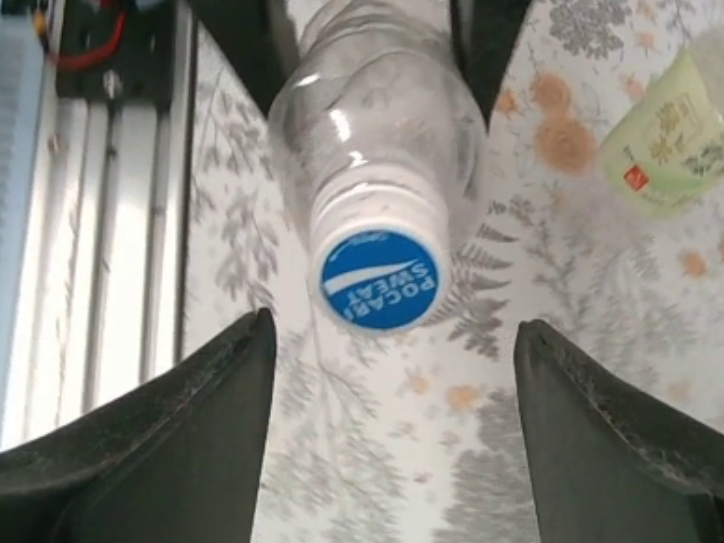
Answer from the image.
dist the round white screw cap seen at (381, 277) to pixel (254, 187) - 13 in.
the round white screw cap seen at (381, 277) distance from lens - 6 in.
pixel (137, 217) to pixel (525, 114) straight line - 11 in.
pixel (402, 439) distance to camera - 17 in.
which nearer pixel (137, 217) vs pixel (626, 155) - Pixel (626, 155).
pixel (107, 19) rearward offset from pixel (698, 116) - 6 in.
pixel (254, 187) z-depth - 19 in.
pixel (525, 114) z-depth - 20 in.
